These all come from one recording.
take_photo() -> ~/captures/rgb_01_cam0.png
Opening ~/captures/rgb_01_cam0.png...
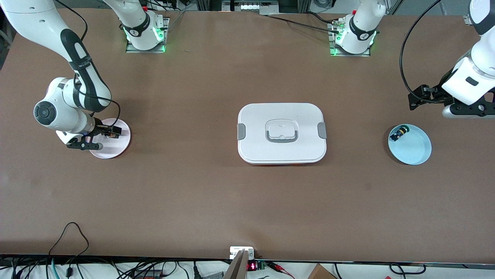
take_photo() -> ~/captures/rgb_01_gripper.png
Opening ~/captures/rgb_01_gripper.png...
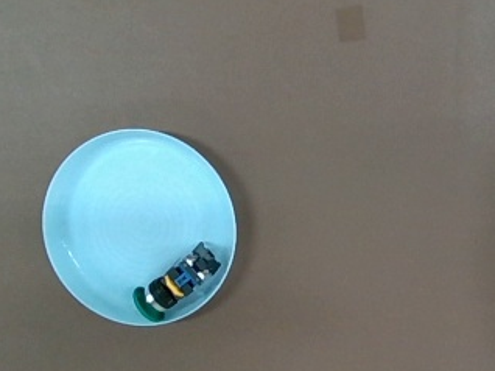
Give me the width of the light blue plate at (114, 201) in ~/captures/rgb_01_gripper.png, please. Side to side, the width of the light blue plate at (114, 201) in ~/captures/rgb_01_gripper.png is about 7.4 inches.
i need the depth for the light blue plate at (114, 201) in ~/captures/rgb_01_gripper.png The z-distance from the camera to the light blue plate at (114, 201) in ~/captures/rgb_01_gripper.png is 22.6 inches.
